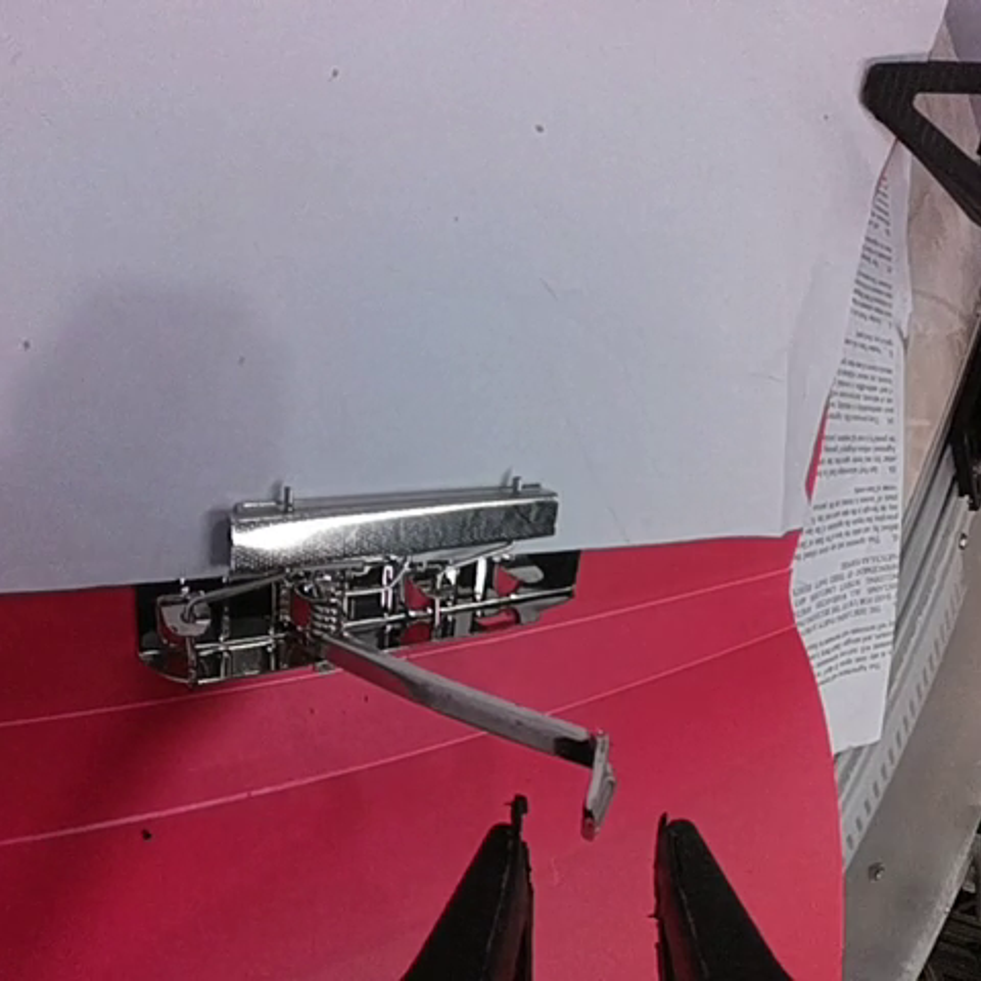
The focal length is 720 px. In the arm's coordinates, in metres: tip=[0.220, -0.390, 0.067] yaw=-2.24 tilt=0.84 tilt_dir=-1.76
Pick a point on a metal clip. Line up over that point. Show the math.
Metal clip: pixel (338, 583)
Where the gripper would land: (381, 727)
Gap right in the picture ≈ -0.010 m
Gap up in the picture ≈ 0.034 m
Picture right, in the arm's axes = (cos(yaw), sin(yaw)) = (cos(-2.24), sin(-2.24)) = (-0.620, -0.784)
Picture up, in the arm's axes = (-sin(yaw), cos(yaw)) = (0.784, -0.620)
Move = gap right × picture right + gap up × picture up = -0.010 × (-0.620, -0.784) + 0.034 × (0.784, -0.620) = (0.033, -0.013) m
Target = tip + move = (0.220, -0.390) + (0.033, -0.013) = (0.253, -0.403) m
Distance to move = √(0.033² + (-0.013)²) = 0.035 m
Lined up before the move (within 0.02 m)? 0.035 ≥ 0.02, so no
